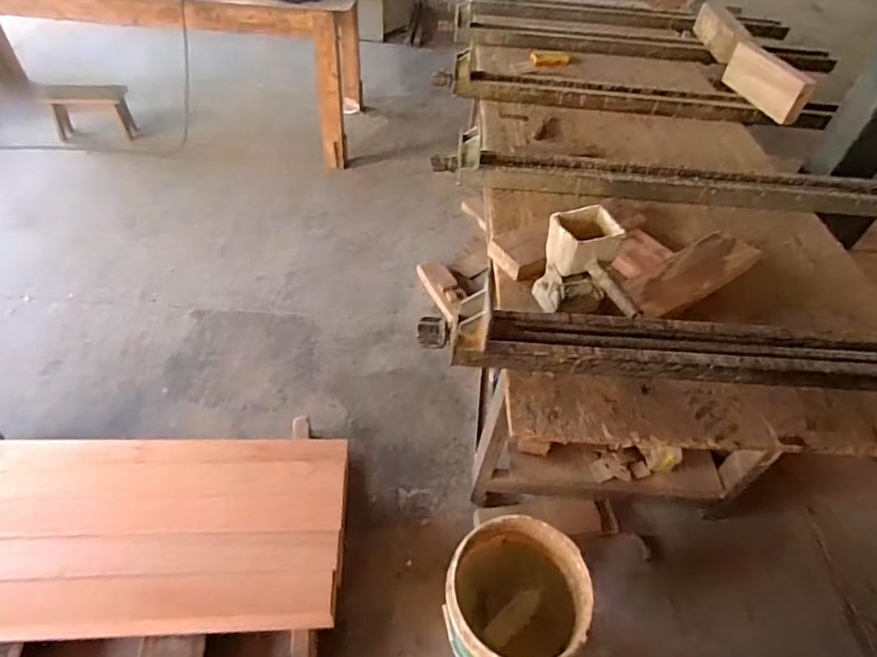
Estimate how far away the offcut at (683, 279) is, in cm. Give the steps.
Endpoints: (636, 306), (744, 242)
Actual span ≈ 25.8 cm
Apparent span = √((744 − 636)² + (306 − 242)²) = 126 px
Focal length ≈ 520 px
Depth = focal length × actual span ÷ apparent span = 520 × 25.8 ÷ 126 = 106.5 cm
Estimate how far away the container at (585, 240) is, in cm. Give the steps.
Endpoints: (546, 239), (625, 238)
Actual span ≈ 14.3 cm
Apparent span = √((625 − 546)² + (239 − 238)²) = 79 px
Depth = focal length × actual span ÷ apparent span = 520 × 14.3 ÷ 79 = 94.1 cm
